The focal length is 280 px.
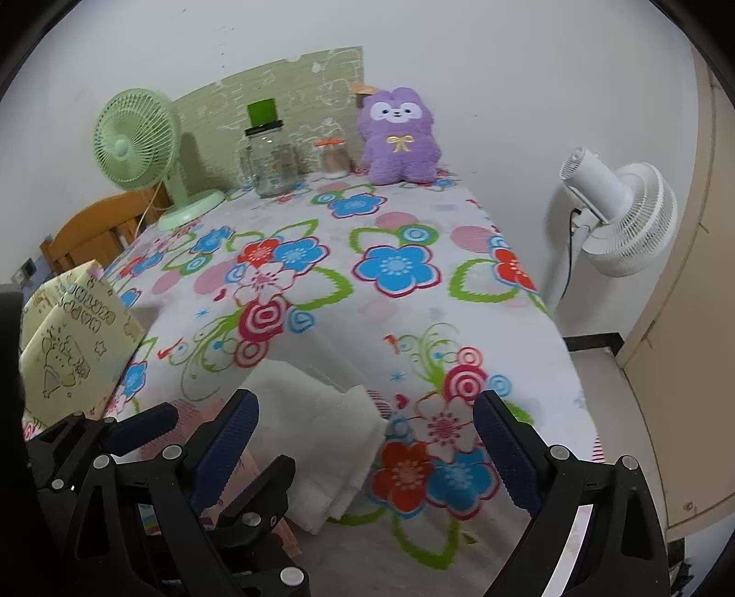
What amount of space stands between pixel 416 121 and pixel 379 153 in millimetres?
94

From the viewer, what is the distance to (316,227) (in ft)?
1.130

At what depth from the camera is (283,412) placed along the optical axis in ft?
0.466

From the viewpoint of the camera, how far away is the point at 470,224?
31.5 centimetres

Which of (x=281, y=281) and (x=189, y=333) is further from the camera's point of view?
(x=281, y=281)

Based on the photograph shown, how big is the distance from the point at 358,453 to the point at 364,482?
2.2cm

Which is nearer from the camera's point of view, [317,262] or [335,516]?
[335,516]

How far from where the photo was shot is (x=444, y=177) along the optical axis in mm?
463

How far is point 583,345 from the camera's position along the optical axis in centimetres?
94.4

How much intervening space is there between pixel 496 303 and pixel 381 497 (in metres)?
0.166

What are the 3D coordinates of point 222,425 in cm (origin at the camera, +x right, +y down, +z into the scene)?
(-4.9, 3.8, 8.3)

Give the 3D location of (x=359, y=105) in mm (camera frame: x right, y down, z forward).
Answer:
(-11, -431, 467)

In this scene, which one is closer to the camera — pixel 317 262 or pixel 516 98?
pixel 317 262

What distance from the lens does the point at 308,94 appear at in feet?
1.477

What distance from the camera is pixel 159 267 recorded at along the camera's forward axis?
0.341m

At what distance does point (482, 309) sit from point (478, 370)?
59 mm

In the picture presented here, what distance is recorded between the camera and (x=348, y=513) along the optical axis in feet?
0.379
